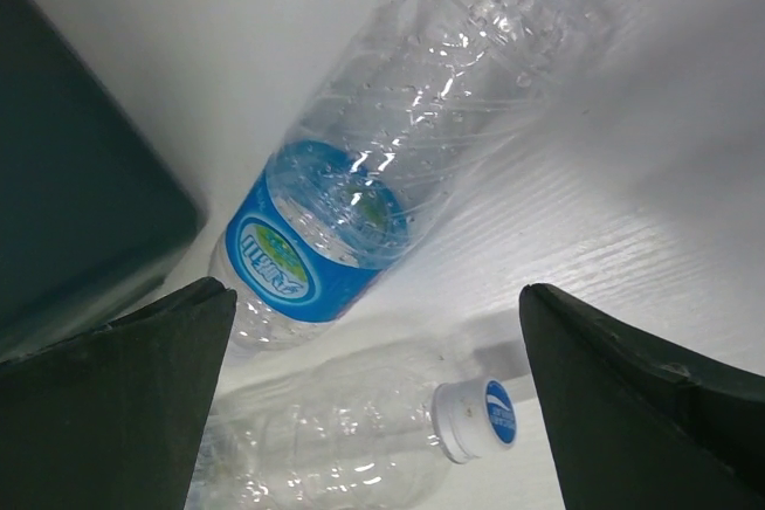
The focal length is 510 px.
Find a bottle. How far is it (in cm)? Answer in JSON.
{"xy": [475, 36], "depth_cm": 18.4}
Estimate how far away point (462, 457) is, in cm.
20.2
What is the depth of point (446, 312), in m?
0.233
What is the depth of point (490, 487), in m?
0.261
